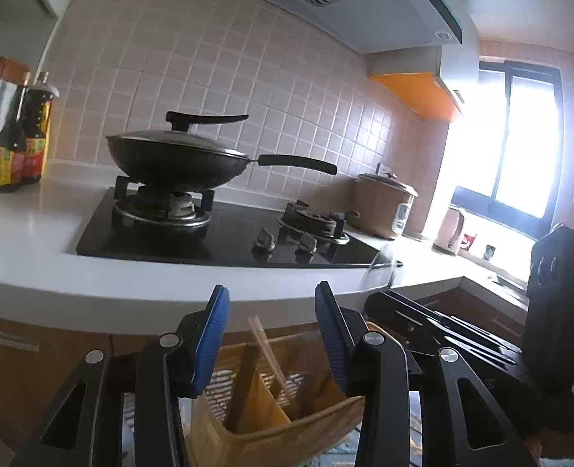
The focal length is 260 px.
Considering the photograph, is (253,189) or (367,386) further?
(253,189)

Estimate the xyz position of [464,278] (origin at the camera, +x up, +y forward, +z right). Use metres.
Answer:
(-0.170, 0.783, 0.661)

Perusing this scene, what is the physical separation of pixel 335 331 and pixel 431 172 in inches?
57.59

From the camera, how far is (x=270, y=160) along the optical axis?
52.3cm

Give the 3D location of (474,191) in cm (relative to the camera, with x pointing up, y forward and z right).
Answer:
(24.5, 125.7, 115.0)

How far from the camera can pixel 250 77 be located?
74.2cm

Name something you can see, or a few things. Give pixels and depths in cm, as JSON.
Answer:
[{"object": "lidded black wok", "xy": [176, 156], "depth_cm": 37.0}, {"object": "black gas hob", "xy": [227, 235], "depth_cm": 48.8}, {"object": "brown rice cooker", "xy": [384, 205], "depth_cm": 96.9}]

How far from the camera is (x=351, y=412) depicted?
16.3 centimetres

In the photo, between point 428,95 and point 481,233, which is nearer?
point 428,95

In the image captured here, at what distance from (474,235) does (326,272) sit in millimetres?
1298

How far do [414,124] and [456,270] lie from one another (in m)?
0.854

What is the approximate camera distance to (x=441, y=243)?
47.25 inches

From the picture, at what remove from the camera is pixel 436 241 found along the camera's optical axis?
1.241 metres

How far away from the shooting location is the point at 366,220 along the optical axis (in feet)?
3.349

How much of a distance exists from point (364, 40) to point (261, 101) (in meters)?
0.513

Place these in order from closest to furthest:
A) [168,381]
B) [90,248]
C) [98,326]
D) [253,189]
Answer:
[168,381]
[98,326]
[90,248]
[253,189]

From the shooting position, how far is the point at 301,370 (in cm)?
21.7

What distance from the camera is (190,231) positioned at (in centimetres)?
44.9
